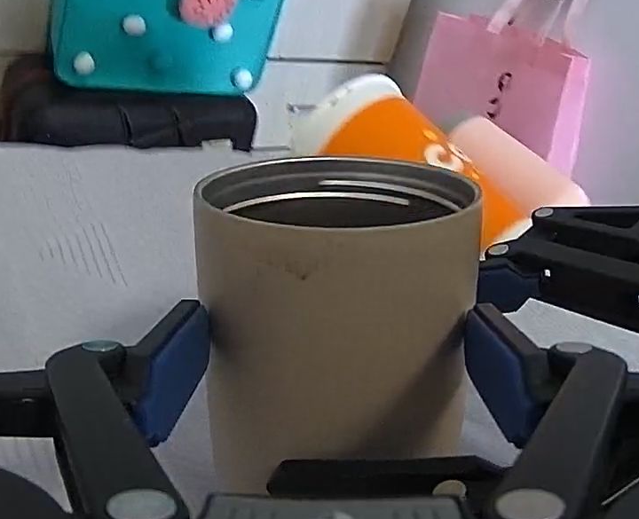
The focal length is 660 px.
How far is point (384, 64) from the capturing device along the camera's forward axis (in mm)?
1288

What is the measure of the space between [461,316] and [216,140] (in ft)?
2.56

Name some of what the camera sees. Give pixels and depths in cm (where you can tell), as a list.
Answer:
- peach cup [517, 167]: 40.3 cm
- orange cup [412, 154]
- tan metal cup [337, 313]: 12.8 cm
- pink bag [500, 87]: 99.4 cm
- teal bag [164, 3]: 74.5 cm

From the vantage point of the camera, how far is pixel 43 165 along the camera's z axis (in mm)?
342

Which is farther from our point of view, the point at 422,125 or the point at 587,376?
the point at 422,125

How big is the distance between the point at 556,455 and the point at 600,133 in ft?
3.15

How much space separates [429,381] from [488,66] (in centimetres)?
95.9

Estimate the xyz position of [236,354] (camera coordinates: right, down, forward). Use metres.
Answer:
(-0.017, 0.020, 0.139)

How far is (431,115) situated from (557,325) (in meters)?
0.80

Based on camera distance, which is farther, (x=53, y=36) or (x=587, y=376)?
(x=53, y=36)

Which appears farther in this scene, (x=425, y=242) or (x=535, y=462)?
(x=425, y=242)

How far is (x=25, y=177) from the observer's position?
0.33 m

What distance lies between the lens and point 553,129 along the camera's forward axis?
0.91m

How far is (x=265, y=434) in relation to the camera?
5.59 inches

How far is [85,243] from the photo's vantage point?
11.89 inches

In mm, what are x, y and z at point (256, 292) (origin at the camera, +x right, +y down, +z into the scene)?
(-12, 7, 130)

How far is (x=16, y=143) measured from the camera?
0.76m

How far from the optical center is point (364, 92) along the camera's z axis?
362 millimetres
